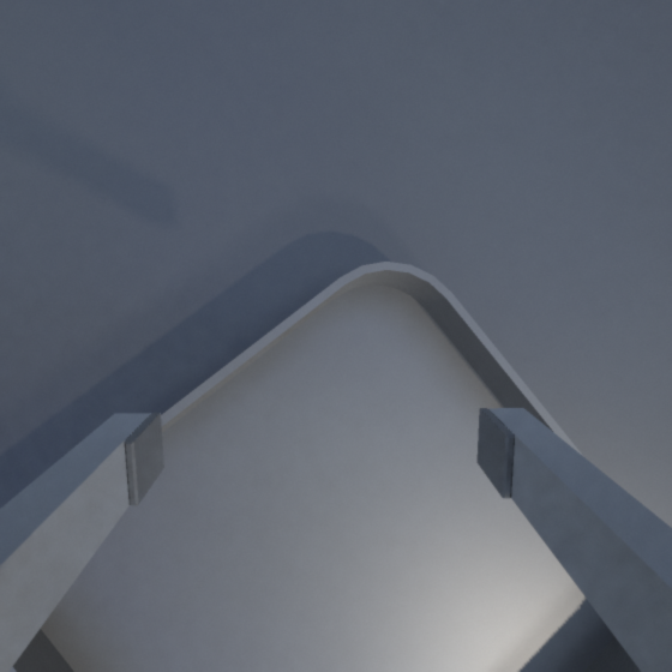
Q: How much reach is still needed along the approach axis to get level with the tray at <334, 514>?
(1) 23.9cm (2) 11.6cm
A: (2)
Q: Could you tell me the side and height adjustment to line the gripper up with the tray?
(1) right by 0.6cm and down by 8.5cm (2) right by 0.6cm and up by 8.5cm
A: (1)
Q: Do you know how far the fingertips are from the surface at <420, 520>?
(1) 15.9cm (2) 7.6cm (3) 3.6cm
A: (1)
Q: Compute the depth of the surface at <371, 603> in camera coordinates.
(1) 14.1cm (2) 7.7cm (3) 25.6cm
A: (3)
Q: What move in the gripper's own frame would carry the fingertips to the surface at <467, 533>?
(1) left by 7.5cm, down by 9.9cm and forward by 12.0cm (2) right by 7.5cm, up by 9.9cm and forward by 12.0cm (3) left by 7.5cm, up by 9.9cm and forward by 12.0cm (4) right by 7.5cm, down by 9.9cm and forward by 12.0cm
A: (4)
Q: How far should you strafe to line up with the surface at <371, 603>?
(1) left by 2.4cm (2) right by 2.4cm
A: (2)
